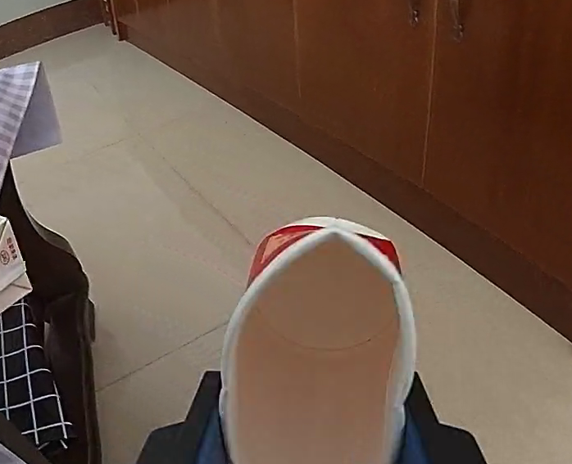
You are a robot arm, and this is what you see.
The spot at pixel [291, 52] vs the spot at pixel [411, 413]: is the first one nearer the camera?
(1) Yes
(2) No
(2)
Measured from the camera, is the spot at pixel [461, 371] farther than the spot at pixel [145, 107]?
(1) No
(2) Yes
(1)
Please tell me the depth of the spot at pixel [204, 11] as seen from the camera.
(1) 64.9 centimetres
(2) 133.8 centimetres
(2)
